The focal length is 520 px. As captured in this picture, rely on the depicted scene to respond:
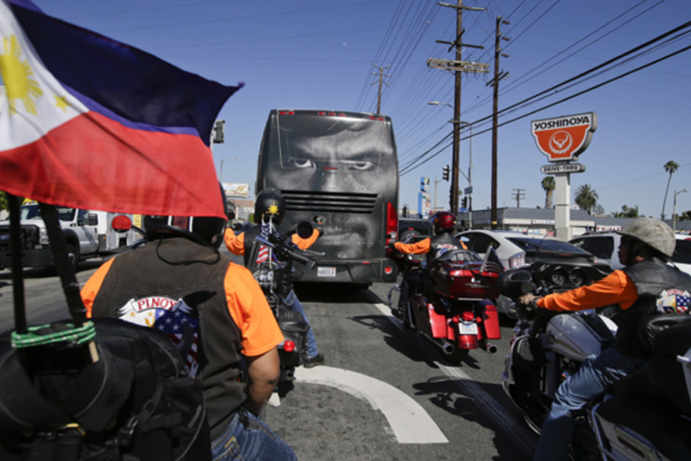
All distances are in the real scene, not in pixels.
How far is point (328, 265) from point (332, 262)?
10 centimetres

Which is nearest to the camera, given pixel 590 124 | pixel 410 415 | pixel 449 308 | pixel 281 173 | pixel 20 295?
pixel 20 295

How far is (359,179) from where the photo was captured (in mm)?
9745

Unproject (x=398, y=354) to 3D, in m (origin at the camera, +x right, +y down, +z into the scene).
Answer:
(0.63, 1.47, 6.18)

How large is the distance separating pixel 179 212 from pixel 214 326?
45cm

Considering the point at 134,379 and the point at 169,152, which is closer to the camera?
the point at 134,379

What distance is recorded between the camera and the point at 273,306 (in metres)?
4.54

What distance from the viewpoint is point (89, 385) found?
1.29m

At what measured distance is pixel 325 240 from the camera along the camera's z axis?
963cm

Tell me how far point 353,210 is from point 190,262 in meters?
7.87

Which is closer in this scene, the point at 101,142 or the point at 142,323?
the point at 101,142

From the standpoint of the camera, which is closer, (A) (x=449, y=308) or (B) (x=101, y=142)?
(B) (x=101, y=142)

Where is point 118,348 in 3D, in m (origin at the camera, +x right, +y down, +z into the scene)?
(-0.63, 0.32, 1.42)

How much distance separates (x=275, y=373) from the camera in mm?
2081

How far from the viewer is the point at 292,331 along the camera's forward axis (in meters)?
4.38

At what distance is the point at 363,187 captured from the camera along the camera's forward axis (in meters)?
9.72

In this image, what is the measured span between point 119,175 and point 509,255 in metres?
8.48

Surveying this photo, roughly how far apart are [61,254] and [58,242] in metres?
0.03

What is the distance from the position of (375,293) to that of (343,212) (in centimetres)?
255

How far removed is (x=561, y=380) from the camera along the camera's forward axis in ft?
11.8

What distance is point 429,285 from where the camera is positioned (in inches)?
231

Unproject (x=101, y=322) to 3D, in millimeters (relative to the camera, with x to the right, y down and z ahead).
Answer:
(-744, 281, 1570)

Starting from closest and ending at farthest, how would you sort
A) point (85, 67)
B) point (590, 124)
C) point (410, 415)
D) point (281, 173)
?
1. point (85, 67)
2. point (410, 415)
3. point (281, 173)
4. point (590, 124)
